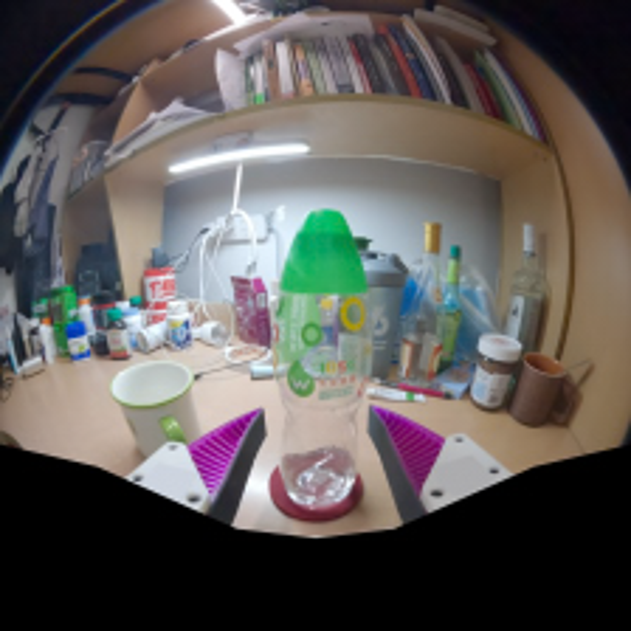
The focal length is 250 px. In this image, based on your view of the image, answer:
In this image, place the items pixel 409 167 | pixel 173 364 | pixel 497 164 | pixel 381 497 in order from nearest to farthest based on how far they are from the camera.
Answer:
pixel 381 497 → pixel 173 364 → pixel 497 164 → pixel 409 167

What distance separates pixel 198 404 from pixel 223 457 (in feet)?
0.897

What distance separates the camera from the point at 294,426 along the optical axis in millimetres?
142

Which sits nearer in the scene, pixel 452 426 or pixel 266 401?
pixel 452 426

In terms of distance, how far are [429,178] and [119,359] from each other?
0.917 metres

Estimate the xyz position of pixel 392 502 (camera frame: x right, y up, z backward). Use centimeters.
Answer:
(7.2, -17.6, -17.0)

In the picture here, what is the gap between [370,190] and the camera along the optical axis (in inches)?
23.97

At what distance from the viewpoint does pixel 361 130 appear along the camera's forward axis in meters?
0.348

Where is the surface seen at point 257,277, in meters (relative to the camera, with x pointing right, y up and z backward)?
(-0.122, 0.078, -0.508)

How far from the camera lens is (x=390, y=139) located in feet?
1.214

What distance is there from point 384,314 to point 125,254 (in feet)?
2.228

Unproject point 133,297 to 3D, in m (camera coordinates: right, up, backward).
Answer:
(-0.509, 0.048, -0.549)

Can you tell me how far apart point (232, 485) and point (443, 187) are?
2.486 ft

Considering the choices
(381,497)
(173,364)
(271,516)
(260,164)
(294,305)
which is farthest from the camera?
(260,164)

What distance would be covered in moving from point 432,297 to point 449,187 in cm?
42.8

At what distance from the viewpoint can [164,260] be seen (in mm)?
584

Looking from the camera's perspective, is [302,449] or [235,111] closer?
[302,449]

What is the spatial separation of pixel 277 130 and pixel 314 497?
1.685 feet

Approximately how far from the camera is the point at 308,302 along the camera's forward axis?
0.399ft

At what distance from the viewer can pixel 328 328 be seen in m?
0.122

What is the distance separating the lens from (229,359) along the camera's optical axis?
467 millimetres

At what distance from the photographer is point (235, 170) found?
2.141ft

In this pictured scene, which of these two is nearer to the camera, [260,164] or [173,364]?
[173,364]
